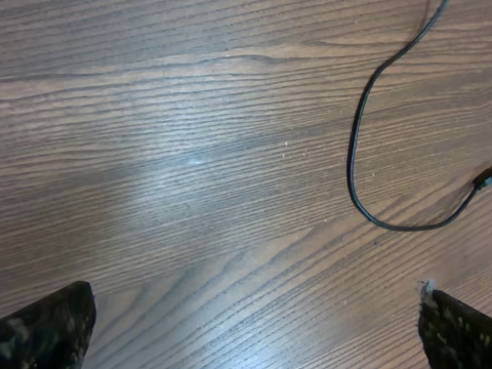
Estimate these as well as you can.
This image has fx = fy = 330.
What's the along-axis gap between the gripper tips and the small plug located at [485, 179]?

Approximately 27.2 cm.

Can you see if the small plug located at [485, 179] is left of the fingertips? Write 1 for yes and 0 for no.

0

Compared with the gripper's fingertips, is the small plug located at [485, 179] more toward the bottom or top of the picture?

Top.

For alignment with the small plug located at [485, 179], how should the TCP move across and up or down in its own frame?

25.5 cm to the right, then 8.9 cm down.

